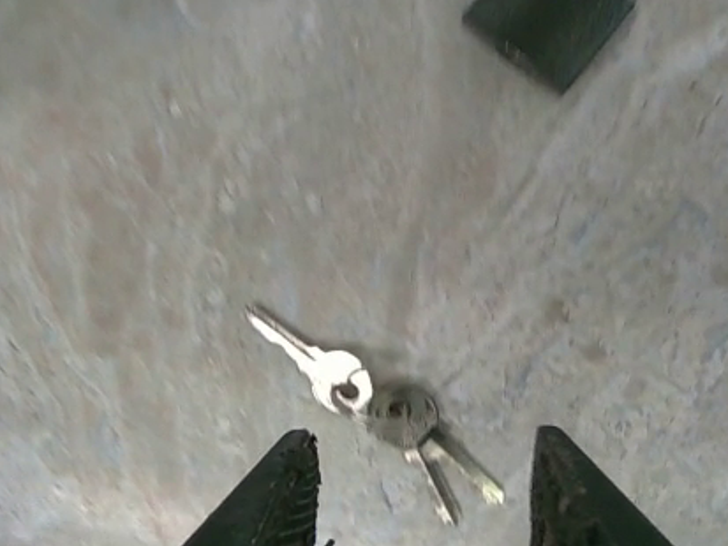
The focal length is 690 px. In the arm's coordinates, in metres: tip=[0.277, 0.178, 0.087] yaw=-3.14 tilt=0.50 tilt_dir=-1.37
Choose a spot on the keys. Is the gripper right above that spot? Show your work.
Keys: at (362, 397)
Where the gripper would land: (456, 363)
Offset right in the picture ≈ -0.024 m
Offset up in the picture ≈ -0.009 m
Picture right, in the arm's axes = (cos(yaw), sin(yaw)) = (cos(-3.14), sin(-3.14)) = (-1.000, -0.002)
Picture up, in the arm's axes = (-sin(yaw), cos(yaw)) = (0.002, -1.000)
Move = offset right × picture right + offset up × picture up = -0.024 × (-1.000, -0.002) + (-0.009) × (0.002, -1.000) = (0.024, 0.009) m
New position = tip + move = (0.277, 0.178) + (0.024, 0.009) = (0.301, 0.187) m
Length of the move = √(0.024² + 0.009²) = 0.026 m
Lined up (within 0.02 m)? 0.026 ≥ 0.02, so no
